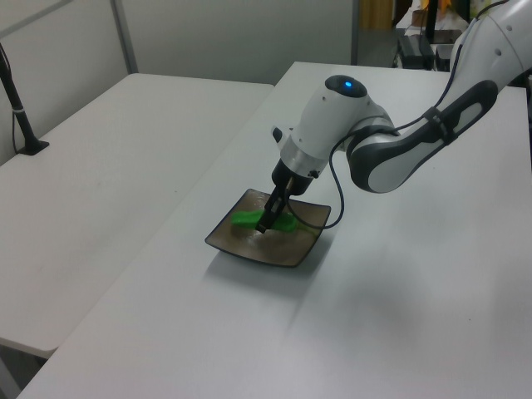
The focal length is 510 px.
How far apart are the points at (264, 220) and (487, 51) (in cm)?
48.5
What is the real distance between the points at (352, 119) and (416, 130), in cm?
10.7
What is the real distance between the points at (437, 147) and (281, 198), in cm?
29.8
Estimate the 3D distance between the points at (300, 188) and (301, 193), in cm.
1.7
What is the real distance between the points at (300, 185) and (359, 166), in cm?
14.5
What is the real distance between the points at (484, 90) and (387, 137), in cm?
15.9
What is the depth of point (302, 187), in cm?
94.7
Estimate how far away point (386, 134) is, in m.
0.842
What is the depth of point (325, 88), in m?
0.835
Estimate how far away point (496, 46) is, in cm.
77.3
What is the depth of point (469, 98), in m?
0.776
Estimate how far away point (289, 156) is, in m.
0.908
